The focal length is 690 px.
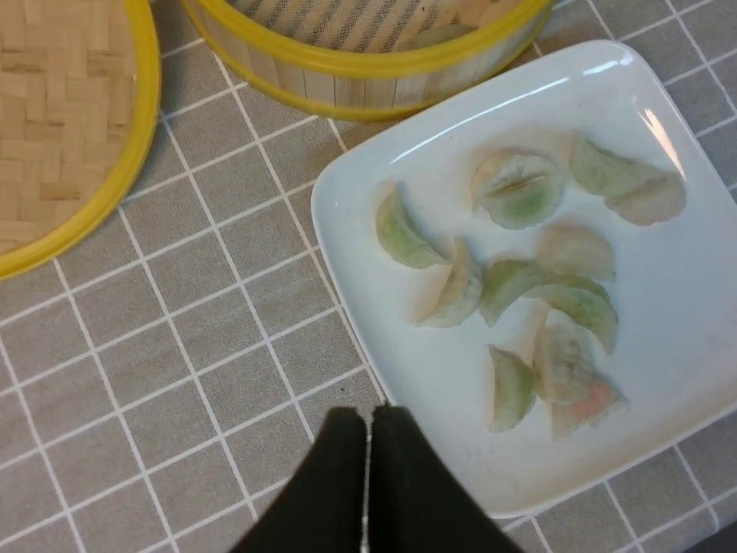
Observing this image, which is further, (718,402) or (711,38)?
(711,38)

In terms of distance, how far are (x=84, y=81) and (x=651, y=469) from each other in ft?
1.336

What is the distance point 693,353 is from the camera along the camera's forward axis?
16.26 inches

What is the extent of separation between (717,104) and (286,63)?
277mm

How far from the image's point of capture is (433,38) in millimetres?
421

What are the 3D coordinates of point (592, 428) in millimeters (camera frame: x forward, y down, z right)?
(403, 88, 129)

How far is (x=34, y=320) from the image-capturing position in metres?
0.410

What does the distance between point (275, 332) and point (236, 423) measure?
0.058 meters

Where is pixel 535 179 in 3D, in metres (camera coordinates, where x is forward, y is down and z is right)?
(0.425, -0.059, 0.101)

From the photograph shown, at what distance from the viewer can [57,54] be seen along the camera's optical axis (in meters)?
0.417

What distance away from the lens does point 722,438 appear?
0.412m

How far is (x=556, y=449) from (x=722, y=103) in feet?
0.809

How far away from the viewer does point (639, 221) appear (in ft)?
1.388

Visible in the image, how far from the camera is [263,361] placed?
1.344 feet

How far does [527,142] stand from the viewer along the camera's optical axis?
0.434 m

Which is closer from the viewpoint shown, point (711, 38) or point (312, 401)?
point (312, 401)

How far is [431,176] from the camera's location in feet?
1.404

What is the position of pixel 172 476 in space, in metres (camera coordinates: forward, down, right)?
(0.395, 0.115, -0.112)

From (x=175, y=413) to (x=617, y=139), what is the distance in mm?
316

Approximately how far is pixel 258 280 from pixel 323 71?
0.128 metres
